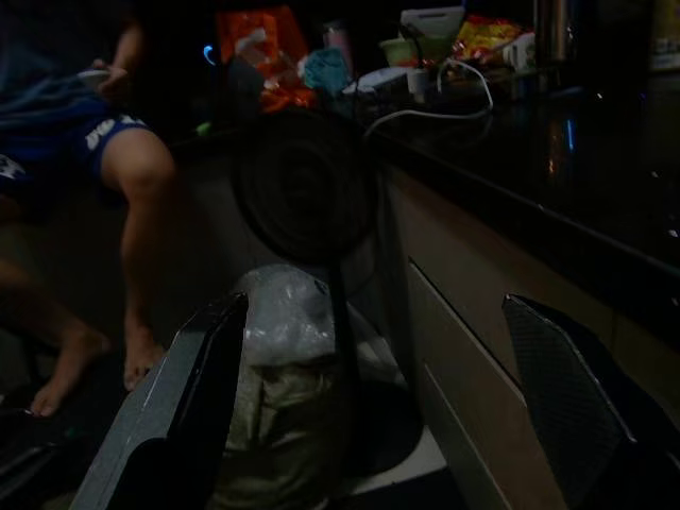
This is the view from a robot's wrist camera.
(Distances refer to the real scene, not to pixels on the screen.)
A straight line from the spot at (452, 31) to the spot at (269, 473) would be 1249 millimeters long.
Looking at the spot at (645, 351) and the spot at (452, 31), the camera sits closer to the spot at (645, 351).
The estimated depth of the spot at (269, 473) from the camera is 887 millimeters.
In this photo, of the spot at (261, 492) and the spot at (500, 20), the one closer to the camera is the spot at (261, 492).
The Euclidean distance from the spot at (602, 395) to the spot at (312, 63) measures 1356 millimeters.
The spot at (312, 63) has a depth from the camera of 1295 millimeters.
